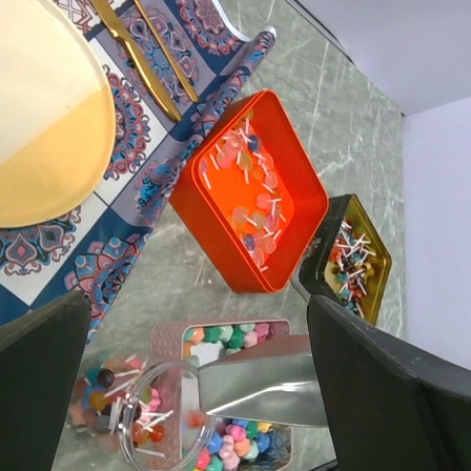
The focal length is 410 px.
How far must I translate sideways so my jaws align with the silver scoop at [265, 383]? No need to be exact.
right 4 centimeters
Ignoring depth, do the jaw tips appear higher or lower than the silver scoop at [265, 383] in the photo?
higher
